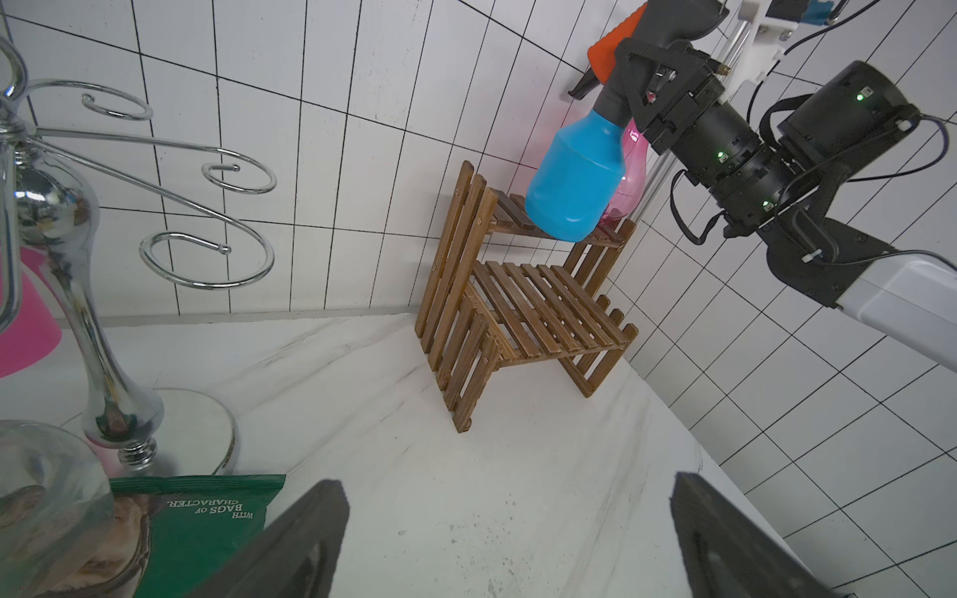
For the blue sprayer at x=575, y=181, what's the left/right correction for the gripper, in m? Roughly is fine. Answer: 0.09m to the right, more or less.
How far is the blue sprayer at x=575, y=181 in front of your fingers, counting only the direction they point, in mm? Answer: 316mm from the fingertips.
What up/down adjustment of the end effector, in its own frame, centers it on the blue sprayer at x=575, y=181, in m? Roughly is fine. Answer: Go 0.03m up.
